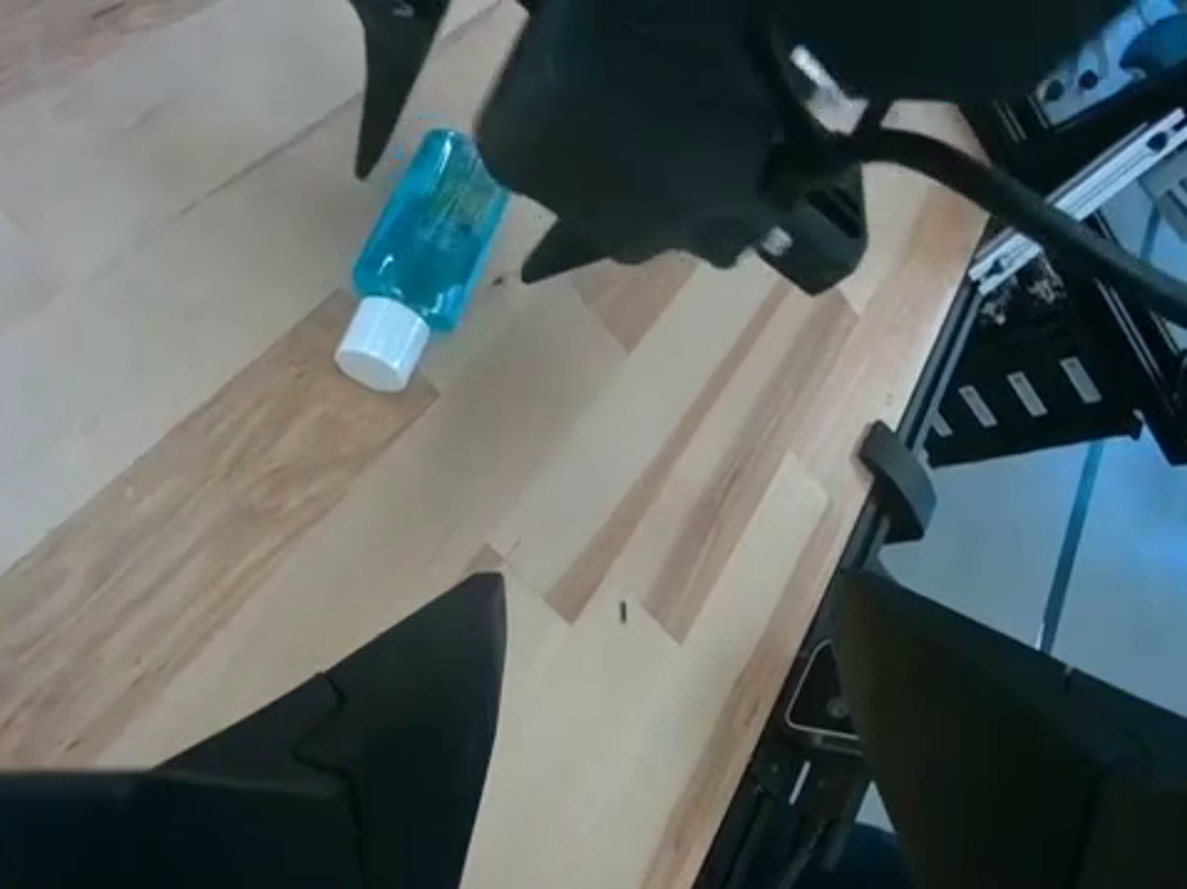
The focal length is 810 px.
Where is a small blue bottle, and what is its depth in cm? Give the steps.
Location: (415, 271)
Opposite edges: (369, 236), (471, 287)
Size in pixels = √((471 − 369)² + (287 − 236)²) = 114 px
Actual size ≈ 3.5 cm
Depth = focal length × actual size / size in pixels = 810 × 3.5 / 114 = 24.9 cm
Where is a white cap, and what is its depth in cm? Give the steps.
Location: (388, 331)
Opposite edges: (363, 384), (402, 306)
Size in pixels = √((402 − 363)² + (384 − 306)²) = 87 px
Actual size ≈ 2.7 cm
Depth = focal length × actual size / size in pixels = 810 × 2.7 / 87 = 25.1 cm
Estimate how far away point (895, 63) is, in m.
0.11
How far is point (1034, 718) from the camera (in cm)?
6.6
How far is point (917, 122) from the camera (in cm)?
50.3
